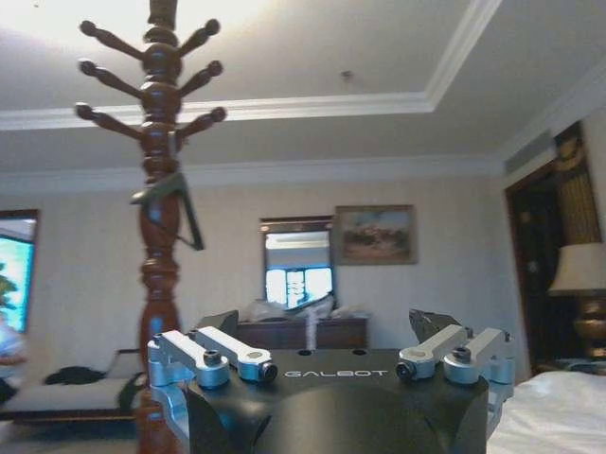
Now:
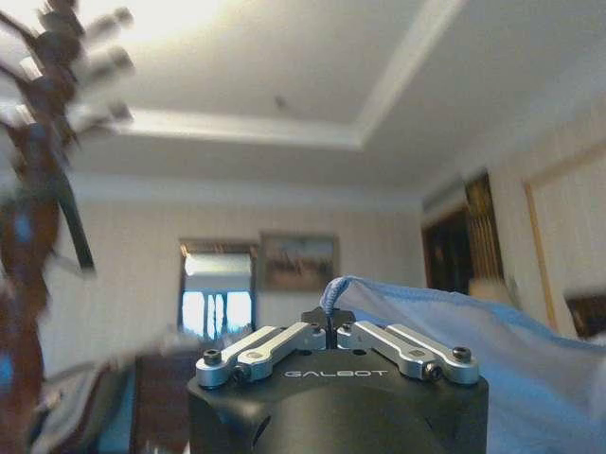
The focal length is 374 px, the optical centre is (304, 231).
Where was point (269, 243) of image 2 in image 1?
[345, 217]
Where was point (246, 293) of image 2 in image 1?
[324, 268]
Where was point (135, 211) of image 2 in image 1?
[219, 195]
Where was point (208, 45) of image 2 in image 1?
[274, 30]
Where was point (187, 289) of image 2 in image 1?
[269, 267]
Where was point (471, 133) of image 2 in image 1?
[559, 82]
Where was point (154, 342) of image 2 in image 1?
[245, 312]
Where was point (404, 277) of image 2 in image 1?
[487, 243]
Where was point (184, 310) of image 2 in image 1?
[267, 285]
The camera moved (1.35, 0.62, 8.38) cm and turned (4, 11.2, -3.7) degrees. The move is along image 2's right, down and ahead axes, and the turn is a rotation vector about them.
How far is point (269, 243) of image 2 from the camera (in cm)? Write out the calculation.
Same point in image 1: (345, 217)
Lens distortion: small
With the camera's turn undone = (345, 217) rotated by (-4, -11.2, 3.7) degrees = (272, 243)
Shift in x = 272 - 269 = 3 px, too small to triangulate
Depth by eye: about 374.4 cm
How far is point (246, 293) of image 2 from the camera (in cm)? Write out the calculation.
Same point in image 1: (324, 268)
Lens distortion: small
With the camera's turn undone = (324, 268) rotated by (-4, -11.2, 3.7) degrees = (247, 294)
Shift in x = 247 - 246 = 1 px, too small to triangulate
Depth by eye: about 355.6 cm
